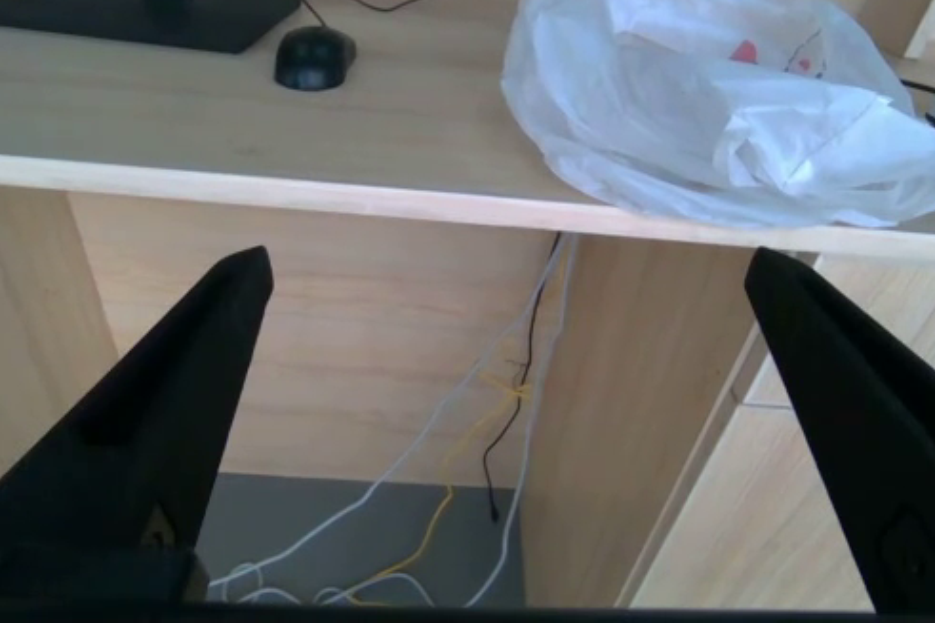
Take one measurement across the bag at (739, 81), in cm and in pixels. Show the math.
Real size ~ 23.4 cm
Endpoints: (501, 78), (899, 84)
Size in pixels = sqrt((899 - 501)**2 + (84 - 78)**2) = 398 px
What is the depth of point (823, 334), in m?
0.103
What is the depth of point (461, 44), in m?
0.551
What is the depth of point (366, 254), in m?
0.902
